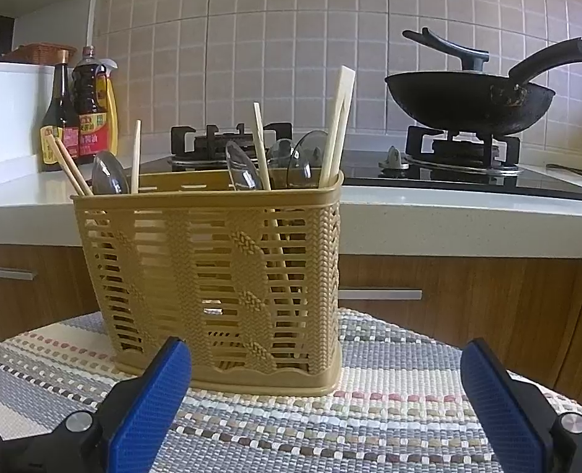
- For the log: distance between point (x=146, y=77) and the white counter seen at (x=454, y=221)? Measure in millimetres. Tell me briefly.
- approx 889 millimeters
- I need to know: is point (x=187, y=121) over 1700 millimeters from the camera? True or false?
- False.
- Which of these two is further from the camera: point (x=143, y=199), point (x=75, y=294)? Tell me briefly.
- Point (x=75, y=294) is more distant.
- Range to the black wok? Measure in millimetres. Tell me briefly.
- That's 497 millimeters.
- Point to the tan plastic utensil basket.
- (x=219, y=277)
